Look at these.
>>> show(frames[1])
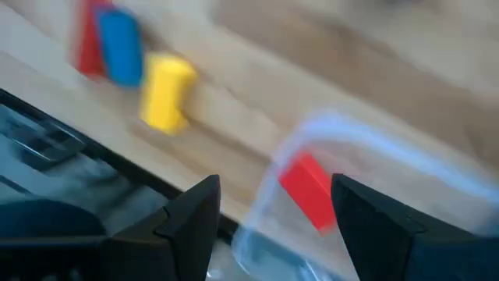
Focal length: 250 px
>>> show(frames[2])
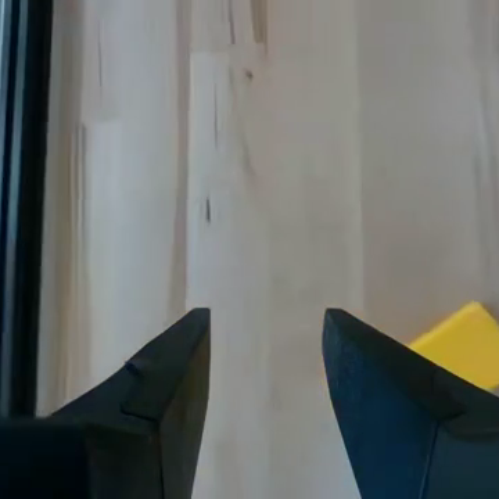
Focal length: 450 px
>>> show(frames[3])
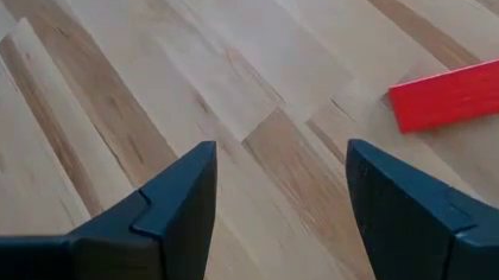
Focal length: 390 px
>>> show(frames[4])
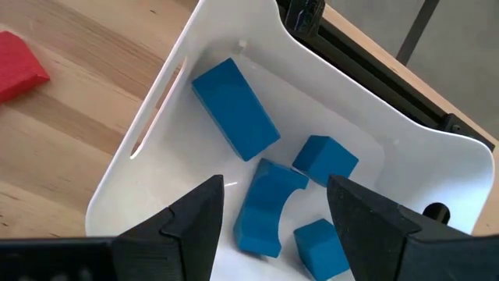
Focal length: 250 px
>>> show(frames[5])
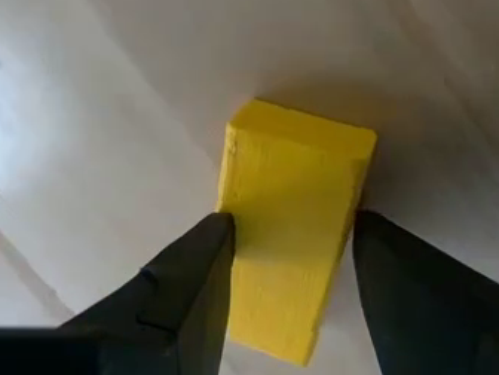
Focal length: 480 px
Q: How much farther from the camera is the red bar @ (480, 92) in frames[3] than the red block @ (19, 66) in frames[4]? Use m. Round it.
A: 0.07
